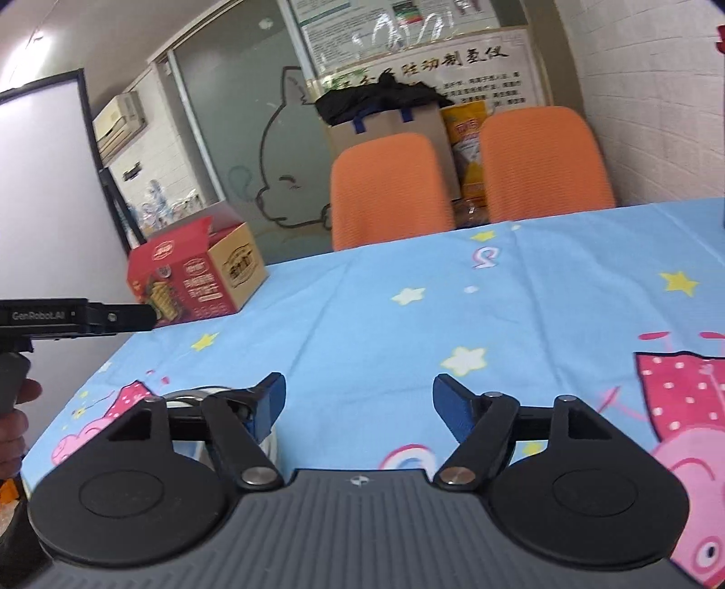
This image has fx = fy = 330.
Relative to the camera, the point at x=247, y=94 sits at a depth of 53.0 in.
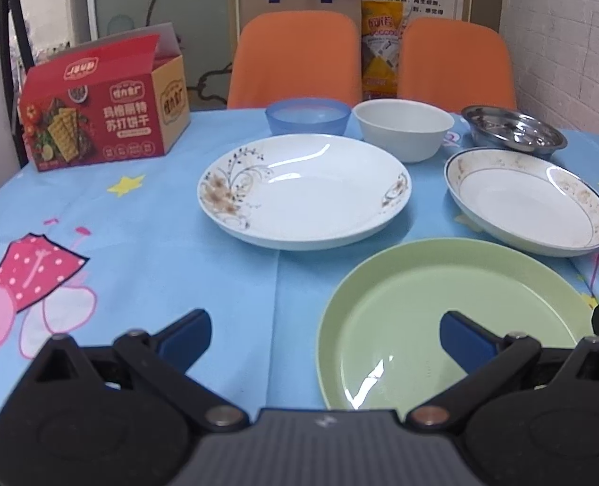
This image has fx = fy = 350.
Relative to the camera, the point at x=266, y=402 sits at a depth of 6.6 in.
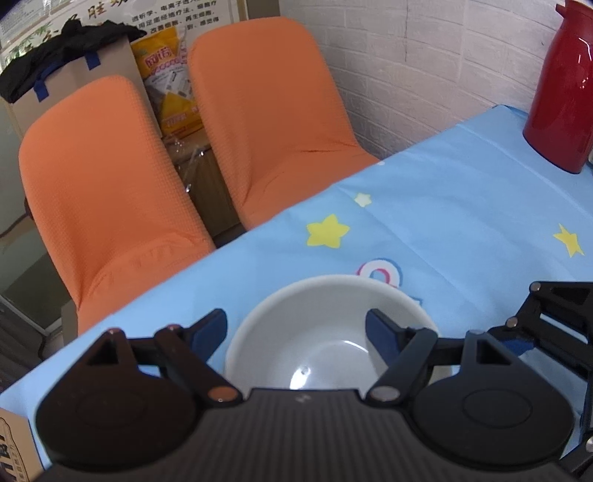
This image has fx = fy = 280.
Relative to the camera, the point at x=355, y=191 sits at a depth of 10.3 in.
